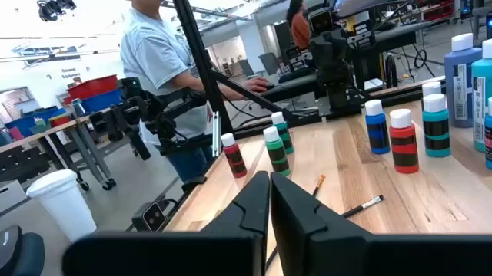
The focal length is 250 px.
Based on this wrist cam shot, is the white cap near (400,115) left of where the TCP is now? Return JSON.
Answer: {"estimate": false}
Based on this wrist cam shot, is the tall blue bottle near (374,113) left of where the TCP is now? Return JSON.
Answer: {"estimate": false}
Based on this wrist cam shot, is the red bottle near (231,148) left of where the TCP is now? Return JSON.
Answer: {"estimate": true}
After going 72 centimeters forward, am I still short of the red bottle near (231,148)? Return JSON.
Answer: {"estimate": false}
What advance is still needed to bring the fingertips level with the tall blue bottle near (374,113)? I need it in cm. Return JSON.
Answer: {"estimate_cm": 33.7}
